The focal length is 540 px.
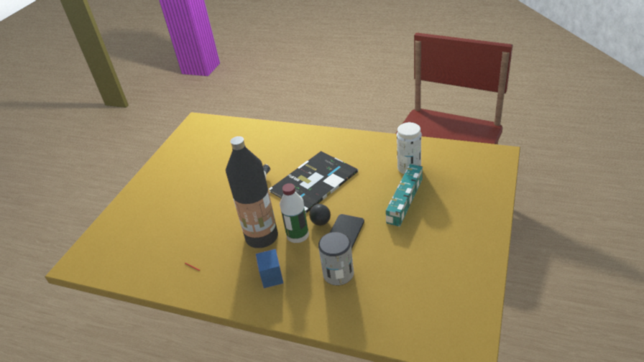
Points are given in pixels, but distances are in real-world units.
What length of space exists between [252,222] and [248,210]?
42mm

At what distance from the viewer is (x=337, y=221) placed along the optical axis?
1420 millimetres

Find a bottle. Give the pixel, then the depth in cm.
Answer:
(251, 195), 127.4 cm

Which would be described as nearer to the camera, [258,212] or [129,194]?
[258,212]

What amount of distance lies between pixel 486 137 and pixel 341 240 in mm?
1394

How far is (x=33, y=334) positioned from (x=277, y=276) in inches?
67.23

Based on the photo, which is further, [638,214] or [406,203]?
[638,214]

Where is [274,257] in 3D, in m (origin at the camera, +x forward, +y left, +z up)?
(1.274, 0.112, -0.180)

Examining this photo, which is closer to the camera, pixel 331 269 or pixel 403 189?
pixel 331 269

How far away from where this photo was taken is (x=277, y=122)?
1.82 metres

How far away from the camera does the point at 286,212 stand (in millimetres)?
1324

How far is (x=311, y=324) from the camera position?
3.923ft

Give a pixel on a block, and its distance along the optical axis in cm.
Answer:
(269, 268), 125.0 cm

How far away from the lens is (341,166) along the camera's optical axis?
159.1 cm

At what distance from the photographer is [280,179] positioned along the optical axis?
1592mm

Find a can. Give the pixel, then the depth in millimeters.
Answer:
(336, 258), 1204 millimeters

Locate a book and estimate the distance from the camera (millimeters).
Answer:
(316, 179), 1558 millimeters

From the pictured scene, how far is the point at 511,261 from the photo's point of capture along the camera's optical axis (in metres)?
2.44

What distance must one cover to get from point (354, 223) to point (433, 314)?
33.2cm

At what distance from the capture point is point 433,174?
5.039ft

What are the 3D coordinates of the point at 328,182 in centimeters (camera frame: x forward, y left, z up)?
(154.0, -1.9, -0.5)
